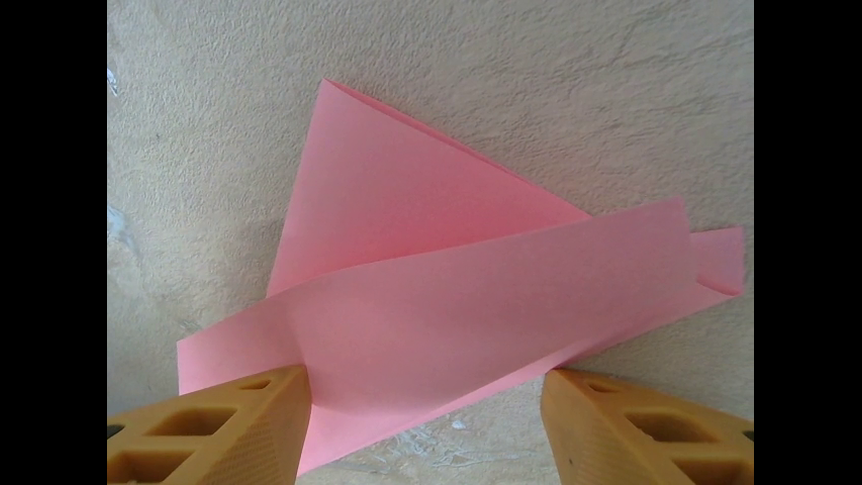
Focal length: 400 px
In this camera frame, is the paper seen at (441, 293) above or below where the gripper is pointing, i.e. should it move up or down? Should be up.
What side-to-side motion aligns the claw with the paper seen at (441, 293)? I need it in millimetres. Probably 2 millimetres right.
